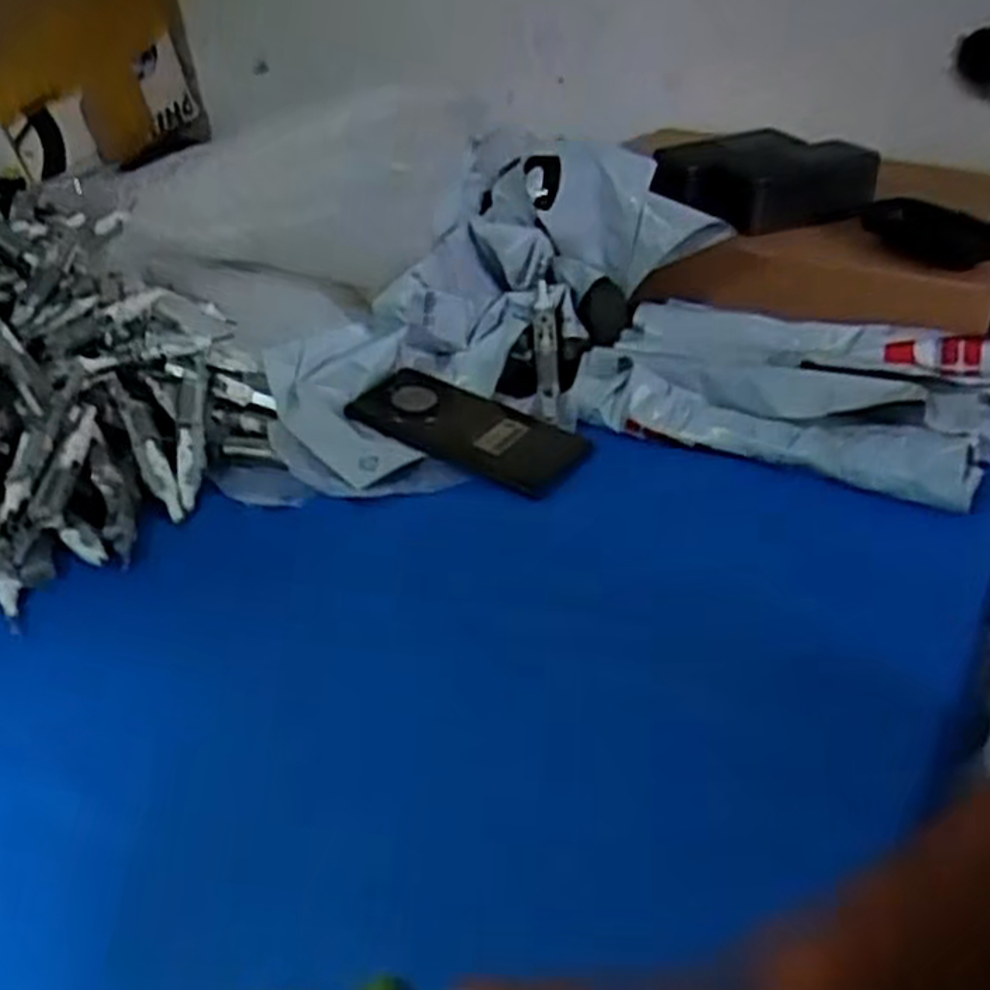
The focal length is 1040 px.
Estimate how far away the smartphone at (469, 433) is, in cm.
73.2
